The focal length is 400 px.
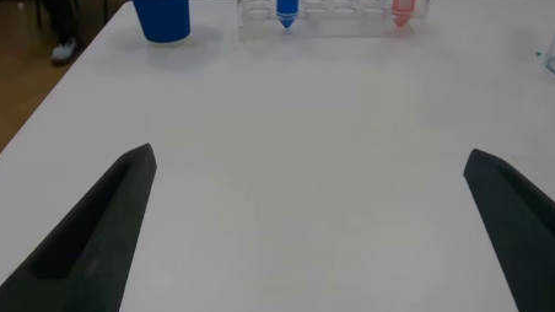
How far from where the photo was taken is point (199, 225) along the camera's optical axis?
287mm

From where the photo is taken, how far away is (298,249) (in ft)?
0.88

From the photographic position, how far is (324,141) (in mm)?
359

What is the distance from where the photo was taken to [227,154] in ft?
1.14

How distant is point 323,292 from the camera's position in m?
0.24

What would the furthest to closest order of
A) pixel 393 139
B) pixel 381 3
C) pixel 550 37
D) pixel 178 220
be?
pixel 381 3 → pixel 550 37 → pixel 393 139 → pixel 178 220

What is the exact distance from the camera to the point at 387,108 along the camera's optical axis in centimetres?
39.8

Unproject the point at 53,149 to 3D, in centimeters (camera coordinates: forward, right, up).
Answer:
(35.5, -20.2, 0.6)

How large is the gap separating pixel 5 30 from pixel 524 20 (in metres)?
2.74

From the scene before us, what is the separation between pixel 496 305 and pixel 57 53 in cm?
223.8

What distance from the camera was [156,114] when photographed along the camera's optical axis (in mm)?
394

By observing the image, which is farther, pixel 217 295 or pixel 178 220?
pixel 178 220

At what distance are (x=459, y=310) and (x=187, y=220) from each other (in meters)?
0.19

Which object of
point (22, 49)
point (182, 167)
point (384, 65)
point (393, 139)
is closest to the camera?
point (182, 167)

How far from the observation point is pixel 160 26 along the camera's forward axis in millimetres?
488

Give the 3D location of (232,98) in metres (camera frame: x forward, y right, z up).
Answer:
(0.415, -0.046, 0.059)

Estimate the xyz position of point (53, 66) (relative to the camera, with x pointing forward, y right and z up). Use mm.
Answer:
(2013, -1134, 449)

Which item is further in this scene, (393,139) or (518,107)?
(518,107)

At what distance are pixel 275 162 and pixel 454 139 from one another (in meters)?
0.17

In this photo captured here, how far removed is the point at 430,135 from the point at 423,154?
2.9cm

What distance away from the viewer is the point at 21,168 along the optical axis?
1.099ft

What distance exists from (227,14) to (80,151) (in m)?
0.33

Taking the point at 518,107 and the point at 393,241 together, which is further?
the point at 518,107
